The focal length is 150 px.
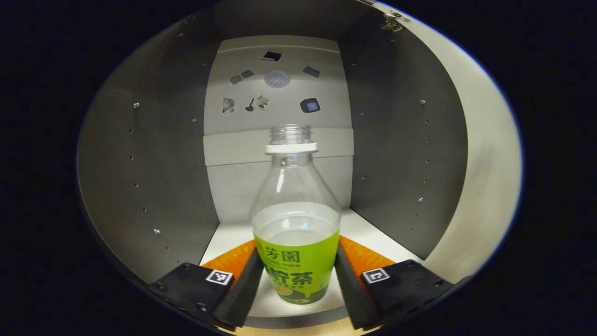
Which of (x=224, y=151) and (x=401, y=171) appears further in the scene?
(x=224, y=151)

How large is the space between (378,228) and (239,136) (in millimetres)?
358

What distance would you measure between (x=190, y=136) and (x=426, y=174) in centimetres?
38.8

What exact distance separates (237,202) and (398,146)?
0.34 metres

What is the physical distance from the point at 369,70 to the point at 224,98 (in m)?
0.32

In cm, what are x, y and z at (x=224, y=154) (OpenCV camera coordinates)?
(-15.5, -3.5, 28.2)

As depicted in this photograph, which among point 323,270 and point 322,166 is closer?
point 323,270

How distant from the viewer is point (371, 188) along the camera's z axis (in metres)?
0.28

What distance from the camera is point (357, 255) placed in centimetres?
9.2

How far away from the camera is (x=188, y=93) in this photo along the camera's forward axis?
0.18m

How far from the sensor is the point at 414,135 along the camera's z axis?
162 mm

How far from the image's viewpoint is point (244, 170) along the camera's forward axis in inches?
11.65

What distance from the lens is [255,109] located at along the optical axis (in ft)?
0.94

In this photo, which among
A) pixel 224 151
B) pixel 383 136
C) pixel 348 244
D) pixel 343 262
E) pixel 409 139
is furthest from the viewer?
pixel 224 151

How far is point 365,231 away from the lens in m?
0.25

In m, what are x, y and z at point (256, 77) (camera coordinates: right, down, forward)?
(-0.097, -0.242, 0.276)

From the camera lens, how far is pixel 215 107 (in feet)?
0.89
